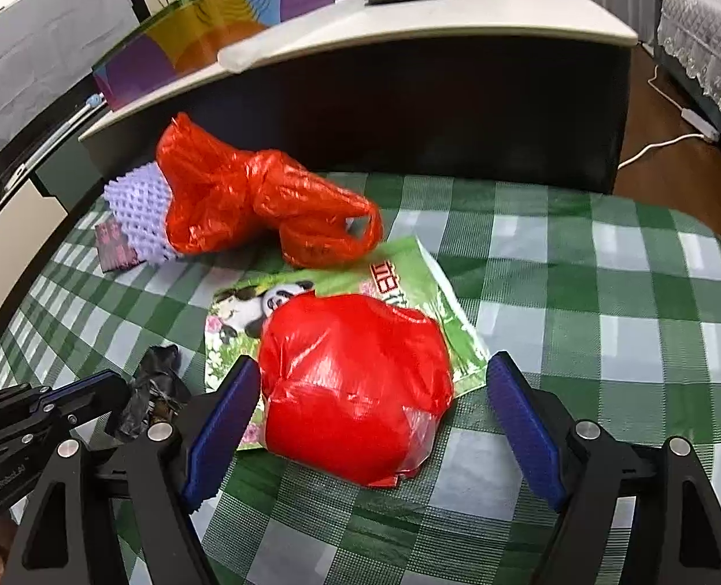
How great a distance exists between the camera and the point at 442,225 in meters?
0.194

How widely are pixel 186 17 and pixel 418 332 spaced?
305 mm

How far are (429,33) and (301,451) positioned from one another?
0.192 m

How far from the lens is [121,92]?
0.974 feet

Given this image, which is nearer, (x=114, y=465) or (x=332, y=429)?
(x=114, y=465)

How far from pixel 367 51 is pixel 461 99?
57 mm

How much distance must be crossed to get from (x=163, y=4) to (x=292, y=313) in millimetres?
1982

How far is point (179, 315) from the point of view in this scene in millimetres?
208

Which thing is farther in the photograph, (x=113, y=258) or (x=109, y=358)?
(x=113, y=258)

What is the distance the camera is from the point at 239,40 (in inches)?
9.72

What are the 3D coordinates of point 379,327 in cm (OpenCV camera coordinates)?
(0.7, 1.3, 13.3)

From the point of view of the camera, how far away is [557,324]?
138 mm

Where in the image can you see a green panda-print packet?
[280, 296]

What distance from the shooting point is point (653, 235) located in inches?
5.70

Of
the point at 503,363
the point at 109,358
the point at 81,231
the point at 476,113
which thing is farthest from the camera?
the point at 81,231

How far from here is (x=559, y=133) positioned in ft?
0.506

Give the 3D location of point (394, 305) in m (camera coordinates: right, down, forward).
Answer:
(0.016, 0.006, 0.166)

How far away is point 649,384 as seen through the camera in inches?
4.18
